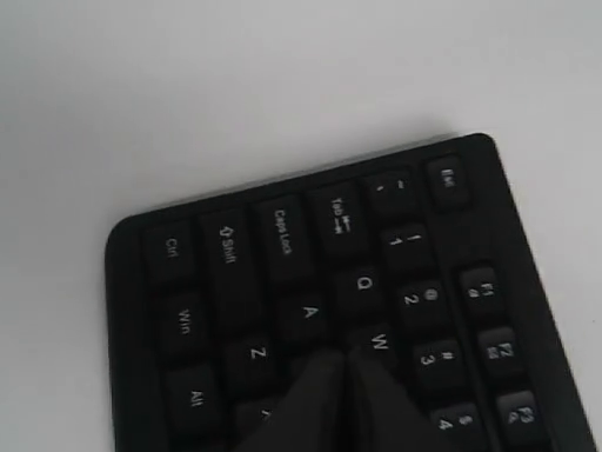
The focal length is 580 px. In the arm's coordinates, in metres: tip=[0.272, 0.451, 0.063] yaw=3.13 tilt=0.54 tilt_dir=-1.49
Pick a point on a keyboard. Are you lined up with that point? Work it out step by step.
Keyboard: at (234, 296)
Where the gripper would land: (348, 399)
Gap right in the picture ≈ -0.037 m
Gap up in the picture ≈ 0.034 m
Picture right, in the arm's axes = (cos(yaw), sin(yaw)) = (cos(3.13), sin(3.13)) = (-1.000, 0.012)
Picture up, in the arm's axes = (-sin(yaw), cos(yaw)) = (-0.012, -1.000)
Move = gap right × picture right + gap up × picture up = -0.037 × (-1.000, 0.012) + 0.034 × (-0.012, -1.000) = (0.037, -0.034) m
Target = tip + move = (0.272, 0.451) + (0.037, -0.034) = (0.309, 0.417) m
Distance to move = √(0.037² + (-0.034)²) = 0.050 m
Lined up (within 0.02 m)? 0.050 ≥ 0.02, so no
